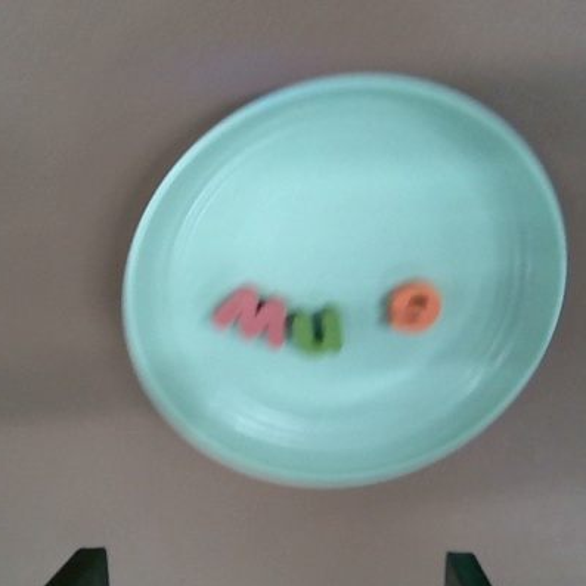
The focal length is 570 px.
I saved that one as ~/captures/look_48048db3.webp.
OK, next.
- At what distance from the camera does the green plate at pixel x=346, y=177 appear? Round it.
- 0.25 meters.
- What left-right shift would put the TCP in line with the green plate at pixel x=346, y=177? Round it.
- 0.02 meters to the right.
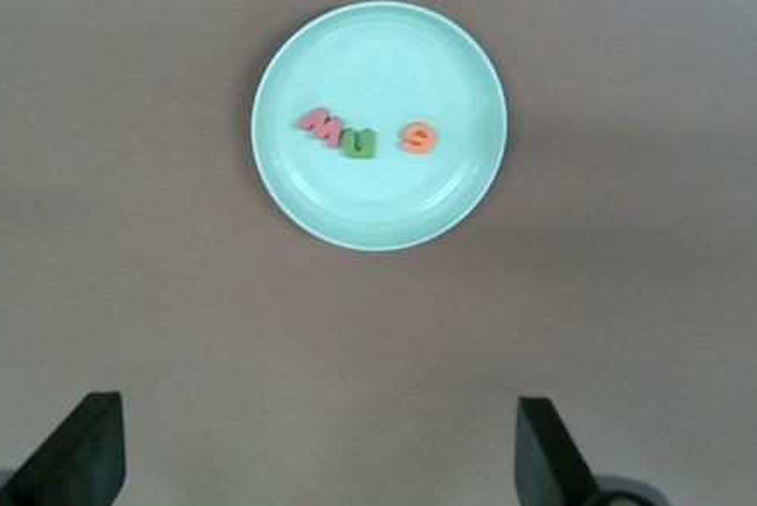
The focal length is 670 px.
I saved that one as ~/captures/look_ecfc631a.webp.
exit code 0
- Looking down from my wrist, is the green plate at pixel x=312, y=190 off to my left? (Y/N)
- Y.
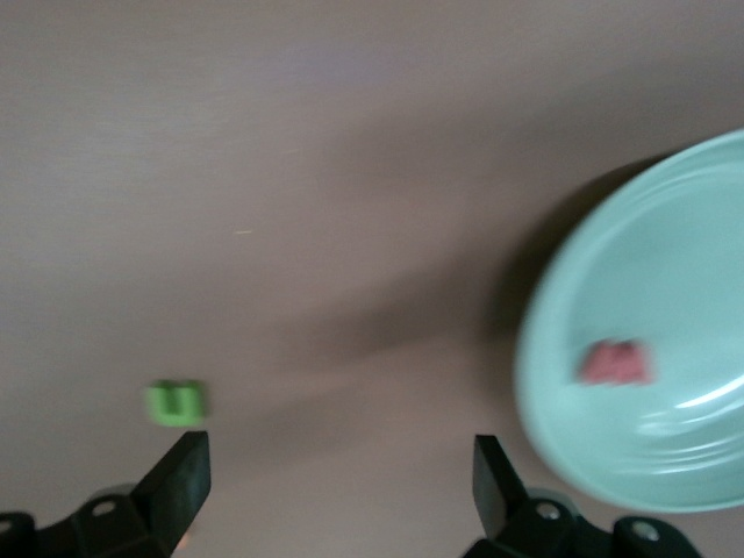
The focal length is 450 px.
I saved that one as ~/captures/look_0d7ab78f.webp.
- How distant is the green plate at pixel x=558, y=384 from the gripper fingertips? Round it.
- 0.13 meters.
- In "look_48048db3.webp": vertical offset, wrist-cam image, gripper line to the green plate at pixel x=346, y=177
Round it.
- 0.13 meters up.
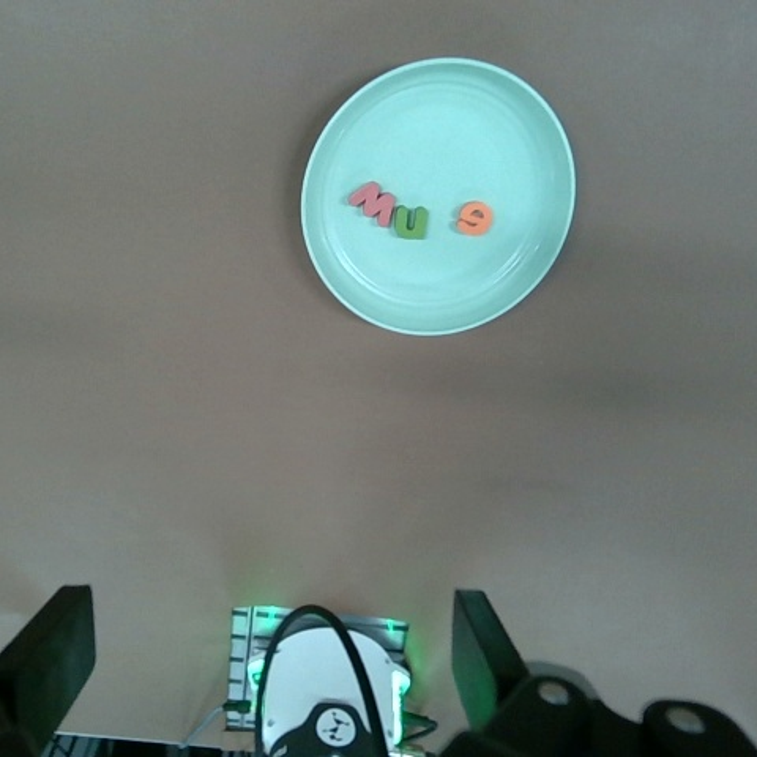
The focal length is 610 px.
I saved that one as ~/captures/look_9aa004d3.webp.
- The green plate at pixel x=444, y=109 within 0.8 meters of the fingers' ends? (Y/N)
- Y.
